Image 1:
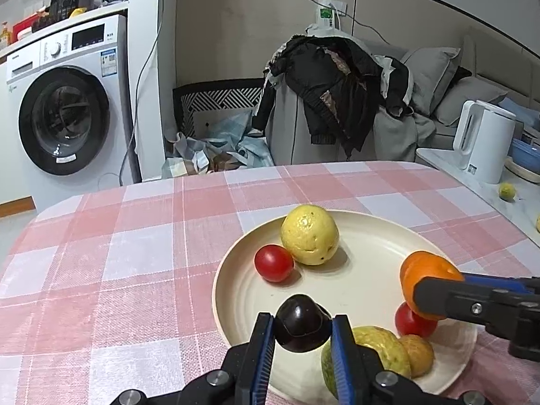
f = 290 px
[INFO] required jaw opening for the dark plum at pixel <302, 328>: 0.023 meters
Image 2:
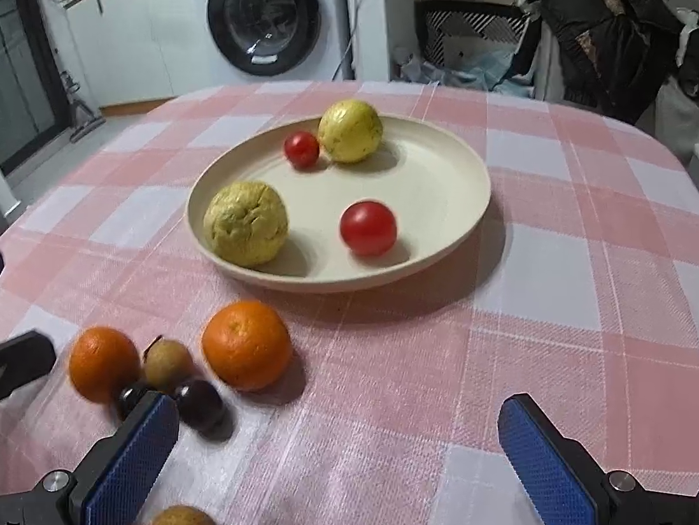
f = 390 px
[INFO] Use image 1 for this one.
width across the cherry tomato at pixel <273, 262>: 0.029 meters
